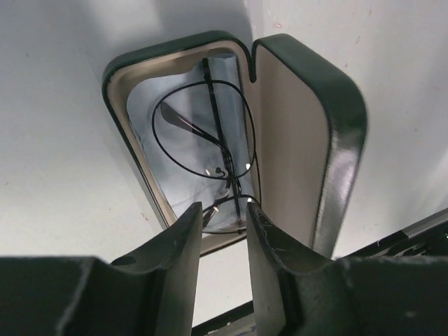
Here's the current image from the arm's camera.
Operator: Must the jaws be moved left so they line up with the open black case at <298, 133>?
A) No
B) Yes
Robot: A) No
